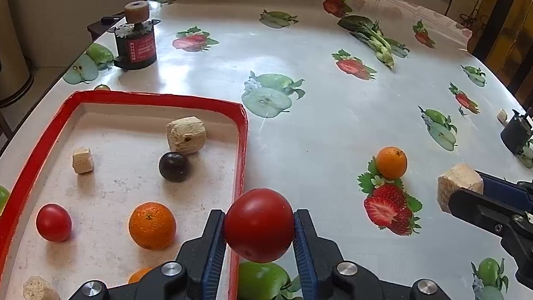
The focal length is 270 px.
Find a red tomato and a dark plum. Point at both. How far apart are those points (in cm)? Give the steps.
Red tomato: pixel (259, 225), depth ≈ 10.5 cm
Dark plum: pixel (174, 165), depth ≈ 22.2 cm
Offset in the image plane ≈ 7.3 cm
Depth offset = 22.2 - 10.5 = 11.7 cm
Distance = √(offset in the image plane² + depth offset²) = √(7.3² + 11.7²) = 13.8 cm
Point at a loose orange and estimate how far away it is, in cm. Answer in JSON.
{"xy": [392, 162], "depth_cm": 25.6}
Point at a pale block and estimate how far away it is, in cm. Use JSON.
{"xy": [449, 184], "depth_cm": 14.0}
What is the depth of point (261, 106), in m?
0.32
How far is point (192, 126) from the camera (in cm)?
23.7
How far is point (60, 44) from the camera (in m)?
1.41
